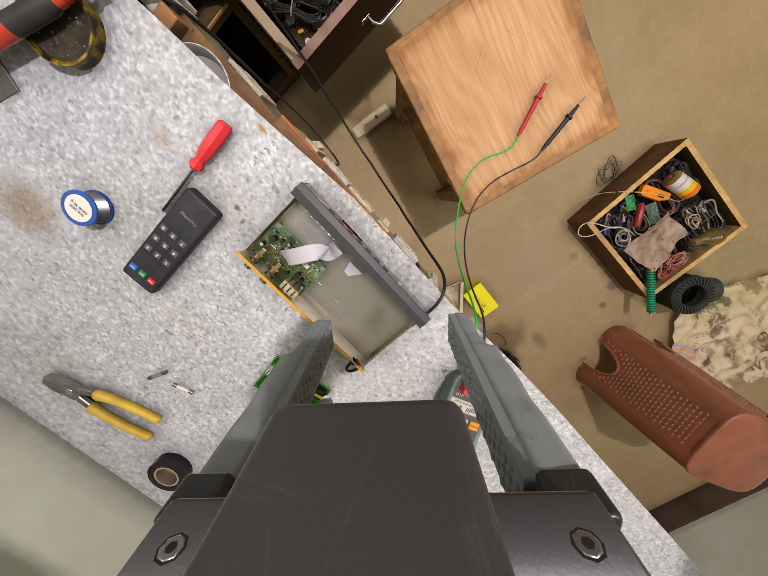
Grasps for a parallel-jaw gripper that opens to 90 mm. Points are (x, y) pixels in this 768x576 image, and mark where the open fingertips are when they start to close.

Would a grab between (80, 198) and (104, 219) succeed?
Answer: No

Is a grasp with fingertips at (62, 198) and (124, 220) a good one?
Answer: Yes

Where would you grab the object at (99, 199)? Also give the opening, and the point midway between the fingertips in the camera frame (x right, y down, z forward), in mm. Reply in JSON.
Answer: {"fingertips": [[85, 181], [101, 232]], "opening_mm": 62, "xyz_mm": [-360, -100, 365]}

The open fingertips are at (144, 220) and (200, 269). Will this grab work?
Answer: Yes

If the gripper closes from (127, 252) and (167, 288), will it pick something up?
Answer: No

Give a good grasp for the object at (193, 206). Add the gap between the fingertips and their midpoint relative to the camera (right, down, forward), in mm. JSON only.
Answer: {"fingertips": [[153, 222], [197, 261]], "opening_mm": 69, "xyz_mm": [-266, -59, 376]}

